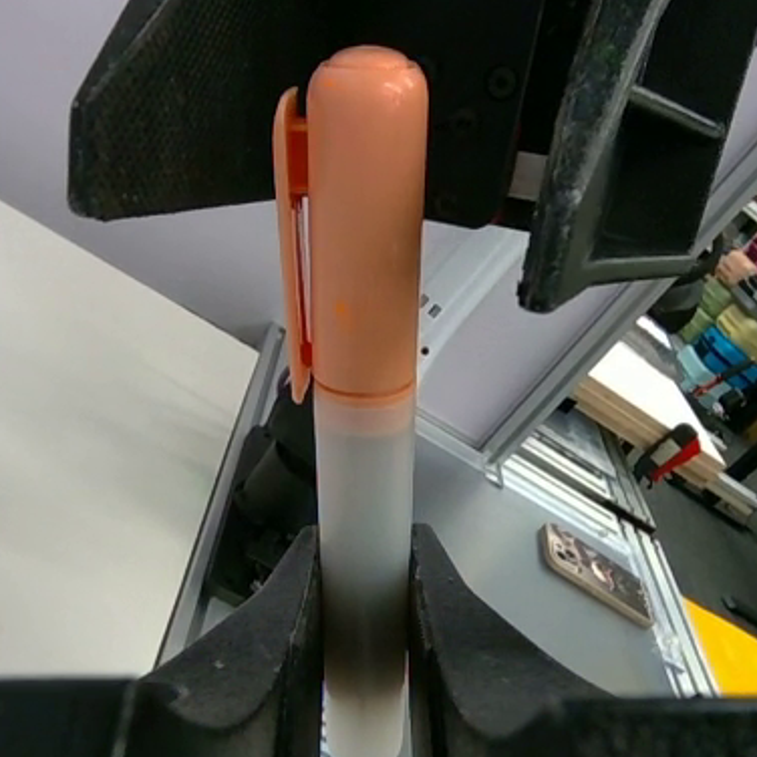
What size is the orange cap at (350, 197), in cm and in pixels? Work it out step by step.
Real size ≈ 4.0 cm
Edges: (350, 49), (350, 395)
Apparent size = 395 − 49 = 346 px
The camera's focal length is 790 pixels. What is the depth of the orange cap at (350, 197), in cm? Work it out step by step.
Distance from the camera = focal length × real size ÷ apparent size = 790 × 4.0 ÷ 346 = 9.1 cm
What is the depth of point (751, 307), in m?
4.377
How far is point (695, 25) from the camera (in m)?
0.130
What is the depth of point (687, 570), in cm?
328.1
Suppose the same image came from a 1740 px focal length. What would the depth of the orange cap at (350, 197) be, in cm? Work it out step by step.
Distance from the camera = focal length × real size ÷ apparent size = 1740 × 4.0 ÷ 346 = 20.1 cm
